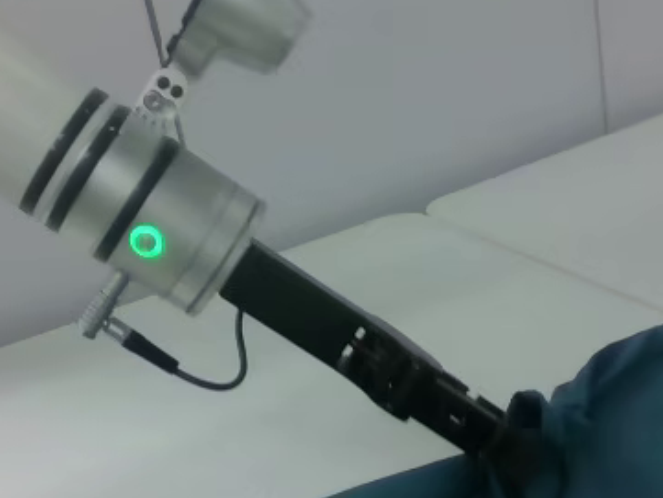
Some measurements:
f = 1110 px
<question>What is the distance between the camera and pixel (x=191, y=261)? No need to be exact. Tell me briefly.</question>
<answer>0.46 meters from the camera.</answer>
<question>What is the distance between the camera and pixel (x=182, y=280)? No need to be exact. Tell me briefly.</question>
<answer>0.46 meters from the camera.</answer>
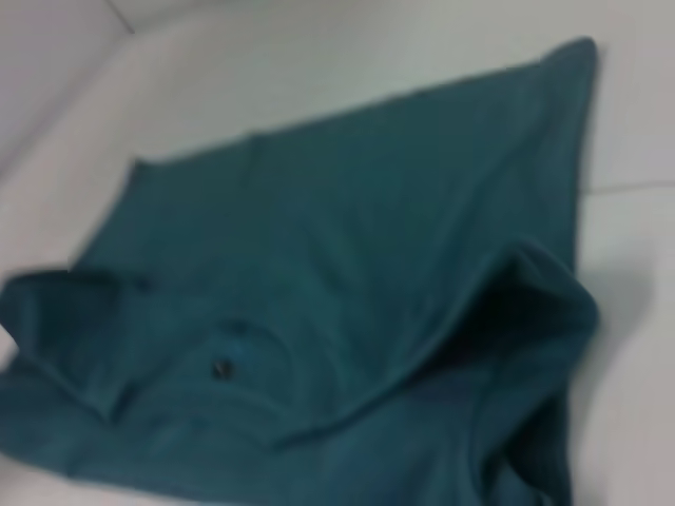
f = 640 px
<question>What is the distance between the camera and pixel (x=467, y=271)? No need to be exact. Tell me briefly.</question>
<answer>0.42 meters from the camera.</answer>
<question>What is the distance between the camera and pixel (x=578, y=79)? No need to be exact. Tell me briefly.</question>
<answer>0.50 meters from the camera.</answer>
